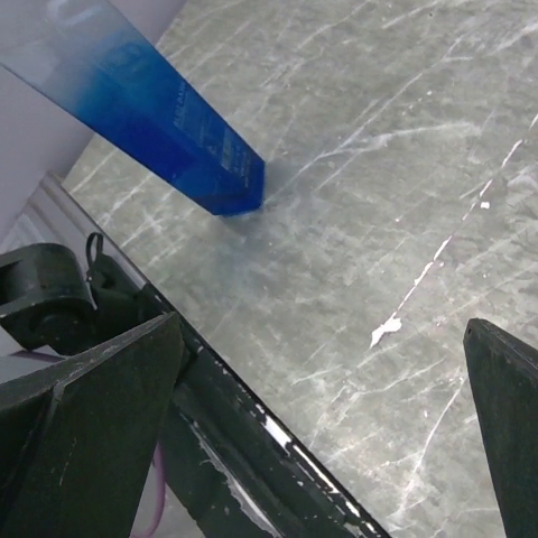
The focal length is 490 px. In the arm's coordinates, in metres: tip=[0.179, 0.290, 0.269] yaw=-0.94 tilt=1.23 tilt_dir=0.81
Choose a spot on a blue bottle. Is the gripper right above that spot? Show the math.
Blue bottle: at (67, 44)
Spot straight below the gripper: (482, 388)
Offset right in the image: about -0.201 m
Offset up in the image: about 0.208 m
Image right, in the arm's axes = (cos(yaw), sin(yaw)) = (cos(-0.94), sin(-0.94)) = (0.590, -0.808)
Image up, in the arm's axes = (-sin(yaw), cos(yaw)) = (0.808, 0.590)
Move = offset right * image right + offset up * image up = -0.201 * (0.590, -0.808) + 0.208 * (0.808, 0.590) = (0.049, 0.285) m
Goal = tip + move = (0.179, 0.290) + (0.049, 0.285) = (0.228, 0.575) m
Length of the move = sqrt(0.049^2 + 0.285^2) = 0.289 m
Lined up (within 0.02 m)? 0.289 >= 0.02, so no
